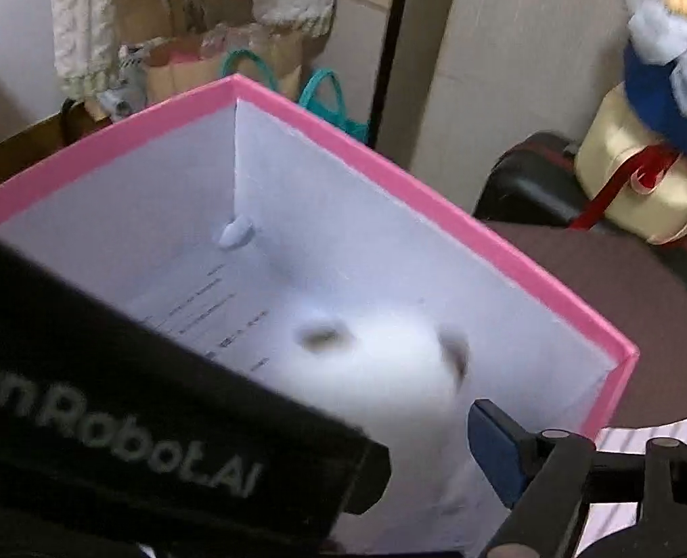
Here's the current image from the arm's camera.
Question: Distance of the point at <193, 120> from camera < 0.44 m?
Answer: Yes

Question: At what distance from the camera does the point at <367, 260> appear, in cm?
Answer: About 22.3 cm

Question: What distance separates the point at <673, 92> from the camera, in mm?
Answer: About 405 mm

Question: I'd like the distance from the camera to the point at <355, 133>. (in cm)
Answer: About 94.1 cm

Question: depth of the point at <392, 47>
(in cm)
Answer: About 63.2 cm

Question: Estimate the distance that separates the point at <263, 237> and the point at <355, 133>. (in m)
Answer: About 0.716 m

